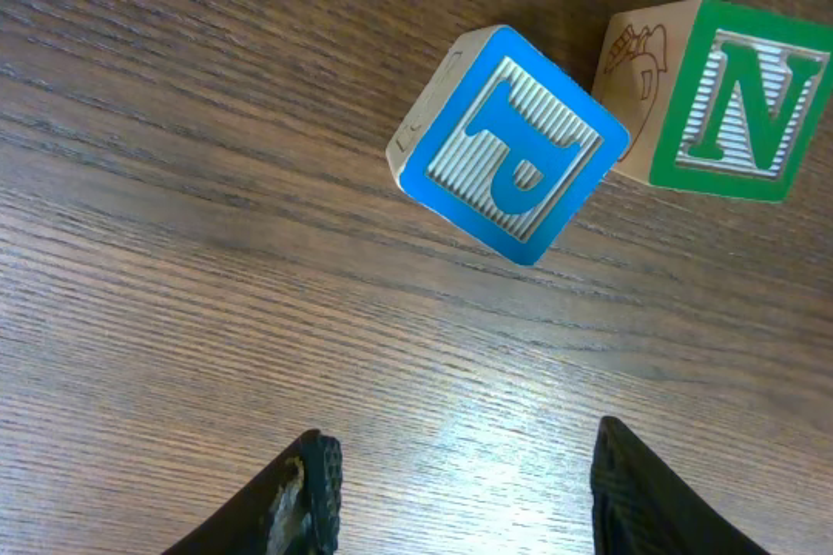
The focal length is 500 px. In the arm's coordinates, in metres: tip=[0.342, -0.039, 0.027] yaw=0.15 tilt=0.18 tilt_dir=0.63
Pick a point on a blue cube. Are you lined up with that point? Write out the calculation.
Blue cube: at (506, 145)
Spot straight below the gripper: (421, 356)
Error right in the picture ≈ 0.010 m
Error up in the picture ≈ 0.056 m
Picture right, in the arm's axes = (cos(yaw), sin(yaw)) = (cos(0.15), sin(0.15)) = (0.989, 0.149)
Picture up, in the arm's axes = (-sin(yaw), cos(yaw)) = (-0.149, 0.989)
Move = error right * picture right + error up * picture up = 0.010 * (0.989, 0.149) + 0.056 * (-0.149, 0.989) = (0.002, 0.057) m
Target = tip + move = (0.342, -0.039) + (0.002, 0.057) = (0.344, 0.018) m
Length of the move = sqrt(0.002^2 + 0.057^2) = 0.057 m
Lined up (within 0.02 m)? 0.057 >= 0.02, so no
